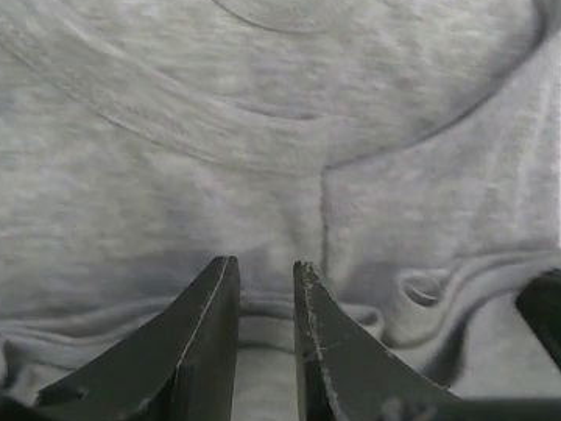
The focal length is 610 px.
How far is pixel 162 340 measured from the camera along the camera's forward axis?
94 millimetres

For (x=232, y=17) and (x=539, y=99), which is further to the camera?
(x=539, y=99)

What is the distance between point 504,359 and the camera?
188 mm

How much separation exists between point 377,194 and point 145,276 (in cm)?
6.8

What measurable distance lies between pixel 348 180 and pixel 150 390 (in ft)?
0.347

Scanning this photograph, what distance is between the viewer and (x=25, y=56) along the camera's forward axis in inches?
5.38

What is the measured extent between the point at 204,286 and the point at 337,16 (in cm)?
9.3

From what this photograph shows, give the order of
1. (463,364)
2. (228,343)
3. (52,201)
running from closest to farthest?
(228,343) → (52,201) → (463,364)

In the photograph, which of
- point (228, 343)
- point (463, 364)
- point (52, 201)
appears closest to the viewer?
point (228, 343)

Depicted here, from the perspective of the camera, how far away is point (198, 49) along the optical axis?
0.516 ft

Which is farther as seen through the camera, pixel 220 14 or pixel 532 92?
pixel 532 92

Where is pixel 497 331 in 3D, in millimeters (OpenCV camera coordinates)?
(68, 38, 190)

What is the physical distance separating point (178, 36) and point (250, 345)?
8.4 centimetres

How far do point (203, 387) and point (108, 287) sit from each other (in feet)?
0.244

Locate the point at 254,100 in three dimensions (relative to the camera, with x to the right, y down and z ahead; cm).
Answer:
(-0.7, -3.0, 16.6)

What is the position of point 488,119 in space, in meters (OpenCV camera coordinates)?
(0.064, -0.028, 0.183)

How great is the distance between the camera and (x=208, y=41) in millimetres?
158

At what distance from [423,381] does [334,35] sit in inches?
4.73

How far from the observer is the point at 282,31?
166 millimetres

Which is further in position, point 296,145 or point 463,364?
point 463,364

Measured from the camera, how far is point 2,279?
14.1cm

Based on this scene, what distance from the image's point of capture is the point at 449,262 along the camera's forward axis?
0.620 feet

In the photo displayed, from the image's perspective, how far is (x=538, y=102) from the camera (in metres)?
0.202
